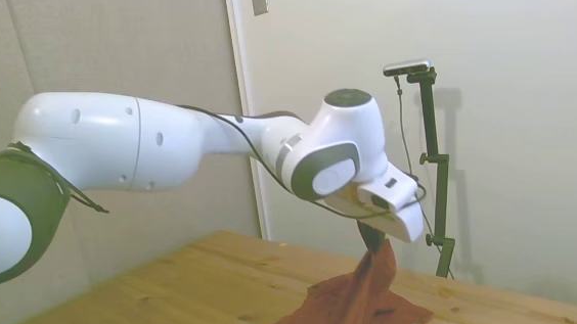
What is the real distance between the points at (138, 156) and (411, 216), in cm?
41.3
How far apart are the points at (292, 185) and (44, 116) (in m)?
0.310
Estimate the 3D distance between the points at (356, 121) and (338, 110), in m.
0.030
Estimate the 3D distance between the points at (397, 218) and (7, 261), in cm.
50.3
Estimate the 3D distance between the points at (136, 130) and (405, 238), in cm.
44.8
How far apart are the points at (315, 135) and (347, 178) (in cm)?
7.7
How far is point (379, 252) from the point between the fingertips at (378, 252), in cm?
2.1
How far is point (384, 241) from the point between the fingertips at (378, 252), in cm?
3.8
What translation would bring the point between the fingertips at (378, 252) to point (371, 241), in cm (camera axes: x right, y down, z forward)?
-1.8, -2.5, -2.5
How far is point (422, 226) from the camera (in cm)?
65.2
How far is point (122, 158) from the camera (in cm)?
42.4
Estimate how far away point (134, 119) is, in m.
0.432
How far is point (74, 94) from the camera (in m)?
0.426
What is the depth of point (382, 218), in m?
0.675
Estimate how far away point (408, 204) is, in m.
0.632
